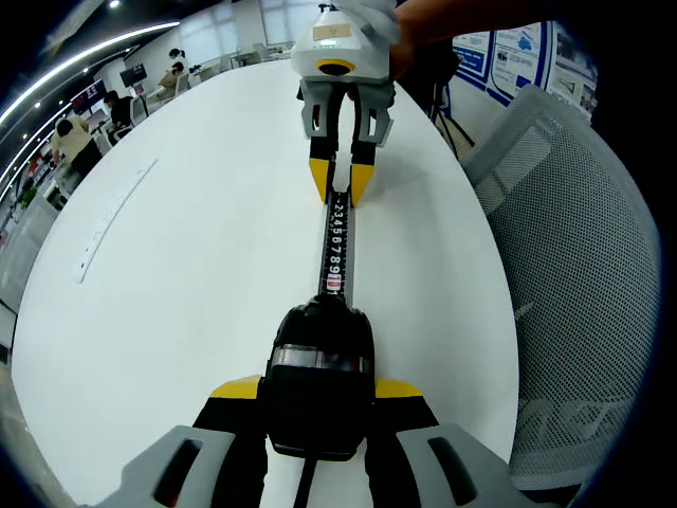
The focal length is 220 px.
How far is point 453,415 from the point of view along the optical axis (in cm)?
12.6

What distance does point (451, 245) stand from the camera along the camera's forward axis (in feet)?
0.661

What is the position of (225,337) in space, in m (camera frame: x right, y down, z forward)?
(-0.085, 0.057, 0.169)

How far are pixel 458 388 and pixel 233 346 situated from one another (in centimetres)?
18.5

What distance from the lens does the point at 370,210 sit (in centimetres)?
22.8

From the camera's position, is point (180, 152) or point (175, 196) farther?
point (180, 152)

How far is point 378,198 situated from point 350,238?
0.215 ft

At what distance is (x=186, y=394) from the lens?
5.64 inches

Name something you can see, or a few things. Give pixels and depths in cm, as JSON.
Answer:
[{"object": "tape measure", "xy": [318, 365], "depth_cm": 8.3}]

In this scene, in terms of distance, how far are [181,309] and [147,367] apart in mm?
75

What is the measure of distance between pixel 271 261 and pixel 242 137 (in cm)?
29.9

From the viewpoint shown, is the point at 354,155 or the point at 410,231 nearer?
the point at 354,155

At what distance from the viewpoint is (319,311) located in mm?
100

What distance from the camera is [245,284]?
0.633 ft

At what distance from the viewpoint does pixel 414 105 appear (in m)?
0.410

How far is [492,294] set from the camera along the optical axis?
0.564 feet

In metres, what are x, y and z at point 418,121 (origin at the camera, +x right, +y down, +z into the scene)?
(0.184, -0.298, 0.353)
